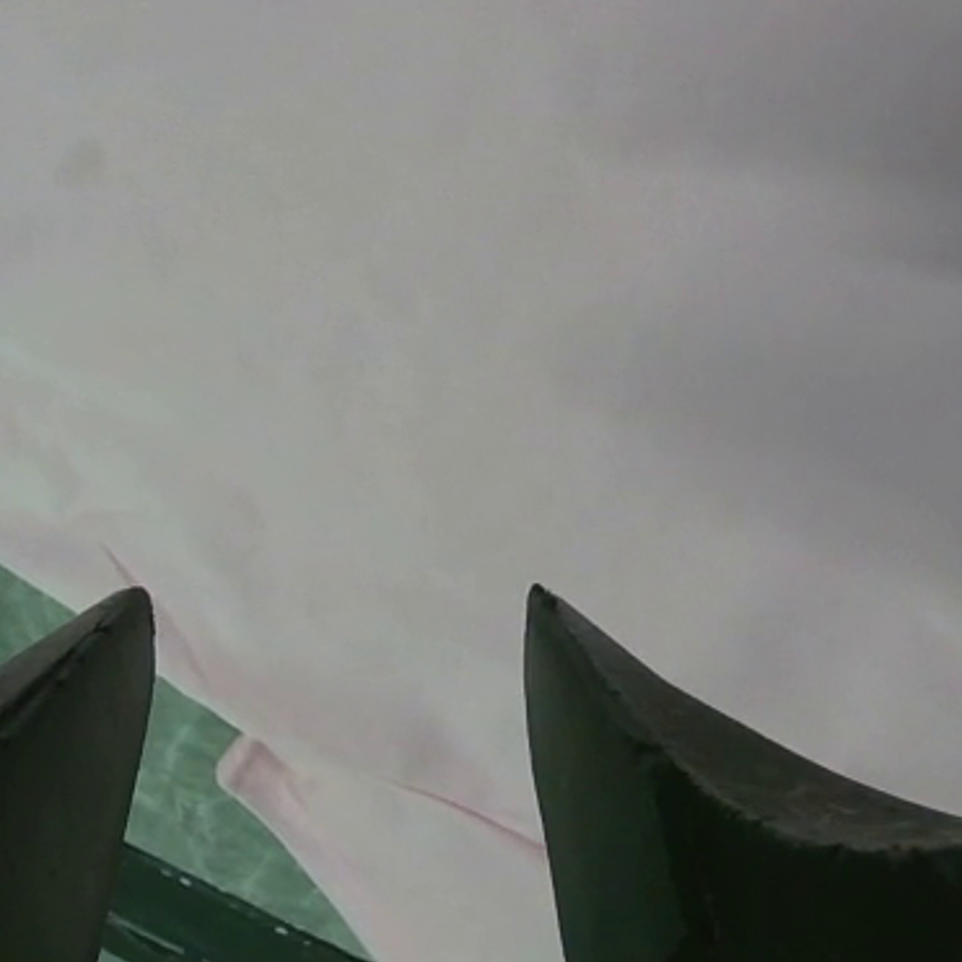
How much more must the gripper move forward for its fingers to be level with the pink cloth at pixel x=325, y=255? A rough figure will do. 11 centimetres ahead.
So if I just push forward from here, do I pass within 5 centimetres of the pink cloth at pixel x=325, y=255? yes
